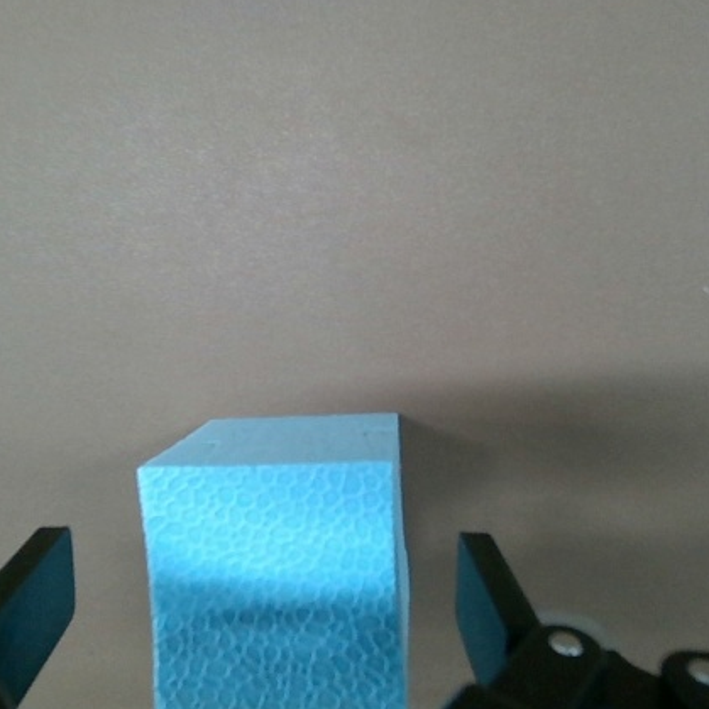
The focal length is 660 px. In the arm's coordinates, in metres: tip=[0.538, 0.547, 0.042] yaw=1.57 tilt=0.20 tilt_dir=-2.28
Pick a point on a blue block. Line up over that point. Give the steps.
Blue block: pixel (274, 567)
Going straight down, the gripper lands at: (270, 545)
Offset right in the image ≈ 0.006 m
Offset up in the image ≈ 0.003 m
Image right, in the arm's axes = (cos(yaw), sin(yaw)) = (cos(1.57), sin(1.57)) = (0.001, 1.000)
Image up, in the arm's axes = (-sin(yaw), cos(yaw)) = (-1.000, 0.001)
Move = offset right × image right + offset up × image up = 0.006 × (0.001, 1.000) + 0.003 × (-1.000, 0.001) = (-0.003, 0.006) m
Goal = tip + move = (0.538, 0.547) + (-0.003, 0.006) = (0.535, 0.553) m
Length of the move = √((-0.003)² + 0.006²) = 0.007 m
Lined up to begin with (within 0.02 m)? 0.007 < 0.02, so yes
